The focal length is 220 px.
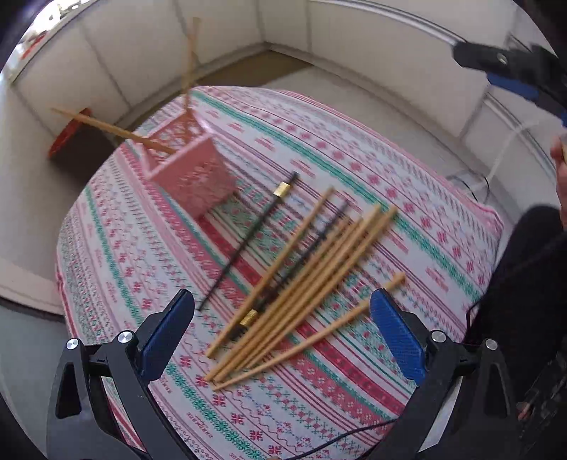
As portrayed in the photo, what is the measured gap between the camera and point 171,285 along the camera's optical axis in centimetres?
24.0

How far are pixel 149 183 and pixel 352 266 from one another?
0.330 m

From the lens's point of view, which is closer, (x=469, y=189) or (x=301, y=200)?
(x=301, y=200)

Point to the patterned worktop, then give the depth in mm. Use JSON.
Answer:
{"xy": [354, 149], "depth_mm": 292}

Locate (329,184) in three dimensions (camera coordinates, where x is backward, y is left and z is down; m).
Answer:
(-0.272, -0.058, -0.060)

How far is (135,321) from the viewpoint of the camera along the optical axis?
22.4 centimetres

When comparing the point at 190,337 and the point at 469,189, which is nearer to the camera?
the point at 190,337

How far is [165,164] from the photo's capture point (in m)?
0.180

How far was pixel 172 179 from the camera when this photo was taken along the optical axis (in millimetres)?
201

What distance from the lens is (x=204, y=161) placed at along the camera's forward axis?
21.0 centimetres

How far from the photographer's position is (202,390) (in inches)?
7.37

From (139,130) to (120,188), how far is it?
0.477 ft

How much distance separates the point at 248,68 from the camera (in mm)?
901

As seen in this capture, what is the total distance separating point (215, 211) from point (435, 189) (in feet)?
1.007

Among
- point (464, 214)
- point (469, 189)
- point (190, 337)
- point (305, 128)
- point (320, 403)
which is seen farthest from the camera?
point (469, 189)

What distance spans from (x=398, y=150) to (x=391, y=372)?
0.302 m

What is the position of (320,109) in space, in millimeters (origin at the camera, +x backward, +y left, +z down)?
(-334, -64, -212)

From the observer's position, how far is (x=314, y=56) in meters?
0.768

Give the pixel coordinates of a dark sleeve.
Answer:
(525,290)
